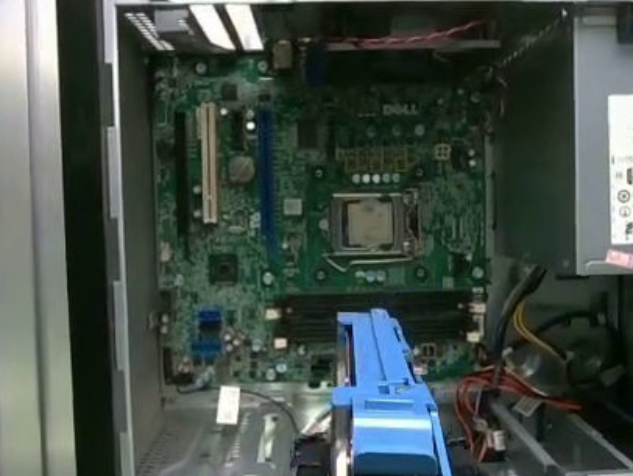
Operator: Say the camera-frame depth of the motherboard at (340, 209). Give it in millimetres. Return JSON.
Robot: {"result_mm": 452}
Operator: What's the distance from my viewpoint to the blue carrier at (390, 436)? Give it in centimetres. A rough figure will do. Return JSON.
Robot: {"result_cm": 13}
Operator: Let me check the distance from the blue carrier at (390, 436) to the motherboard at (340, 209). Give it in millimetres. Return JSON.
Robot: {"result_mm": 328}
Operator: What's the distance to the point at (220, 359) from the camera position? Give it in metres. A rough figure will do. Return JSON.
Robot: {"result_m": 0.46}
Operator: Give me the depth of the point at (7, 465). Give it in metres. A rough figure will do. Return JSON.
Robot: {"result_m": 0.48}
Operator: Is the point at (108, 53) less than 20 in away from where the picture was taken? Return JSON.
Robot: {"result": true}
